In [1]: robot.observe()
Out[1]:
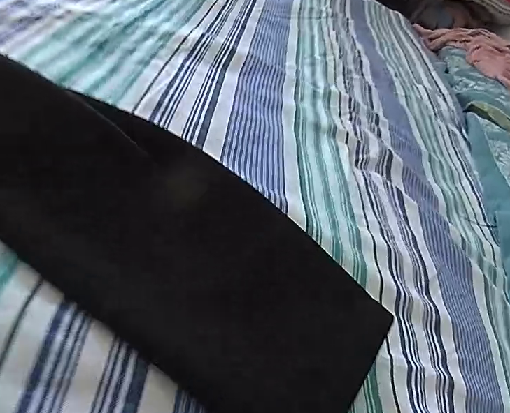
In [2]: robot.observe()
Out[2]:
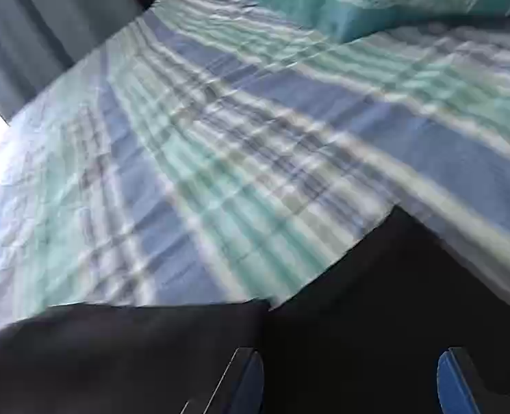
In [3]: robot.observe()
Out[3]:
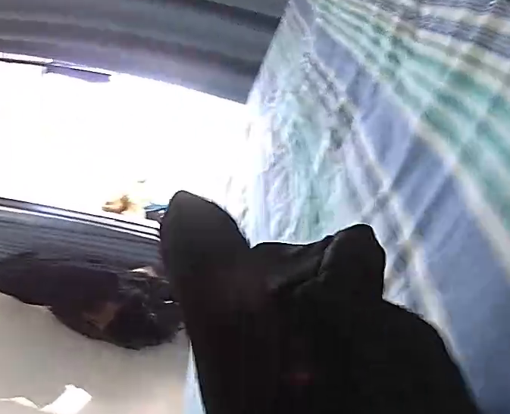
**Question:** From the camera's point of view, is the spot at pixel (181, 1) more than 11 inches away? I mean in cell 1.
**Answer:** yes

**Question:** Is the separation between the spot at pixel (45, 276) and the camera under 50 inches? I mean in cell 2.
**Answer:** yes

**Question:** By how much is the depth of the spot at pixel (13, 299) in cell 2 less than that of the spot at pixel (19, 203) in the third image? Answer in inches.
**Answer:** 107.3 inches

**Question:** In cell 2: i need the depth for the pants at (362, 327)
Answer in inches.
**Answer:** ~8.6 inches

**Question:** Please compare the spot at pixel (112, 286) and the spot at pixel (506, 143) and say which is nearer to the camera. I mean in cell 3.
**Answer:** the spot at pixel (506, 143)

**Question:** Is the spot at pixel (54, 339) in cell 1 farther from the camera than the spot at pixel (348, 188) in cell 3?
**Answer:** no

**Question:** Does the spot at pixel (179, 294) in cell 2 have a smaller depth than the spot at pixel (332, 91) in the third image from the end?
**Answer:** yes

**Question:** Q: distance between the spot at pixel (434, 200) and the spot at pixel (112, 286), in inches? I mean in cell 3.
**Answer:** ~103.9 inches

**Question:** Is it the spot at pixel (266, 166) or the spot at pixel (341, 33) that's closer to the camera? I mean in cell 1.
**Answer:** the spot at pixel (266, 166)

